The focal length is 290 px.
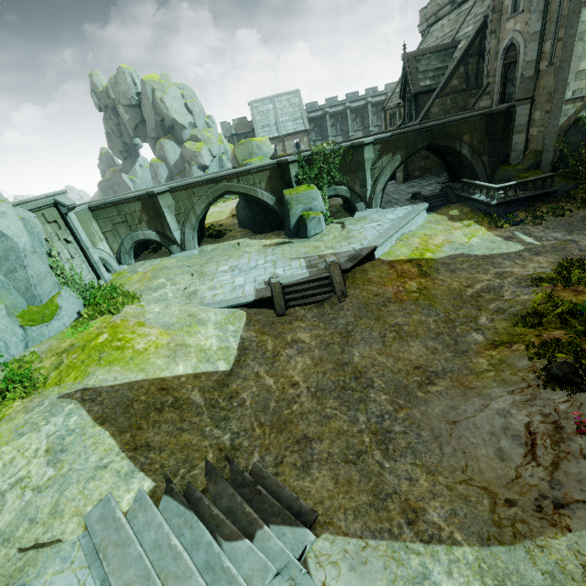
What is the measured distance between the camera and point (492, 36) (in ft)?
67.8

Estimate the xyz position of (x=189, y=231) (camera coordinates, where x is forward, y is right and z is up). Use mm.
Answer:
(21766, -7652, 4591)

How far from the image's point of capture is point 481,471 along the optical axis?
638 cm

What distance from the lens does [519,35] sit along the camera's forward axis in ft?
62.0

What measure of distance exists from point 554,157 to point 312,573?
25.4 meters

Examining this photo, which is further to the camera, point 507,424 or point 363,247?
point 363,247

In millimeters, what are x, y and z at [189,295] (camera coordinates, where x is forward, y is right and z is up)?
(15805, -5606, -123)

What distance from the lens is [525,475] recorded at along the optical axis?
5914 mm

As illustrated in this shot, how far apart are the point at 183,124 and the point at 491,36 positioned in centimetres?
4109

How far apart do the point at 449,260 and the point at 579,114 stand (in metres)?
13.0

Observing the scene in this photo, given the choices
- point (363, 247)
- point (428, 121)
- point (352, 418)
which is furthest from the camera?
point (428, 121)

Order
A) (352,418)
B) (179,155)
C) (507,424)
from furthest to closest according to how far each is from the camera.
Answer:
(179,155), (352,418), (507,424)

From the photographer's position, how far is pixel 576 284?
36.7 feet

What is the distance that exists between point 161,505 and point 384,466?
17.3 feet

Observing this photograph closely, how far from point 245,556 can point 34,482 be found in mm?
5550

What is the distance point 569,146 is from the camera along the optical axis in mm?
18047

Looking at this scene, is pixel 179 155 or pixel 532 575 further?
pixel 179 155

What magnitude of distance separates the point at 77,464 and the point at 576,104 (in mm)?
29089

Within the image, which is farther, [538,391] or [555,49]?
[555,49]

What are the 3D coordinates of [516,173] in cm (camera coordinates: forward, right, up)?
(1984, 1516, 809)

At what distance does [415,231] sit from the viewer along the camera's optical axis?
19344 millimetres

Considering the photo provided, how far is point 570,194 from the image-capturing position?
18125 millimetres

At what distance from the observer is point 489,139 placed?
20.4 m
